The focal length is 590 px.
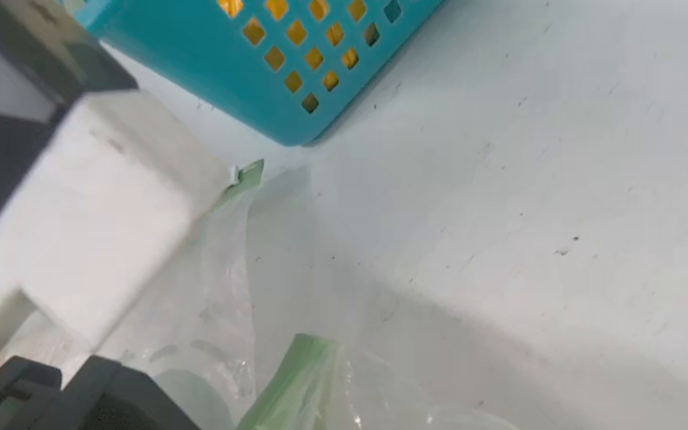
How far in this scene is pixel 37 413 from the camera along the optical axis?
0.12 meters

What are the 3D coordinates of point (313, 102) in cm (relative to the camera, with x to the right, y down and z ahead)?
(-1.4, -3.8, 23.6)

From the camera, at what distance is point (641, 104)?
0.19m

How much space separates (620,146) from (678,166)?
0.051ft

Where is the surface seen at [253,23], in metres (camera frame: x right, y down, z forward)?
(-0.031, -0.058, 0.206)

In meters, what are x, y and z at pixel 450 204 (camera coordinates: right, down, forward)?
(0.032, -0.001, 0.199)

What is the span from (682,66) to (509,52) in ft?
0.17

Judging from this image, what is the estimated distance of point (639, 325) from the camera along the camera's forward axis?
5.99 inches

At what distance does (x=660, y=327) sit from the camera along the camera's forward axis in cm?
15.0

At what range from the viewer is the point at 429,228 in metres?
0.20

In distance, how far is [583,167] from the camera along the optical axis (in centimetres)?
18.3

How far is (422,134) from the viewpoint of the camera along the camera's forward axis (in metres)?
0.22

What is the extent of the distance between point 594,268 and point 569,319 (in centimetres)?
1.4

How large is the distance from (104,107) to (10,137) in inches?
0.51

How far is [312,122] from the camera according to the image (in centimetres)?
23.8

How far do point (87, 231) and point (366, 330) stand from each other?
12.5cm

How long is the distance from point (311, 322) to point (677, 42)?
12.5 centimetres

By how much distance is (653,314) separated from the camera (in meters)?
0.15
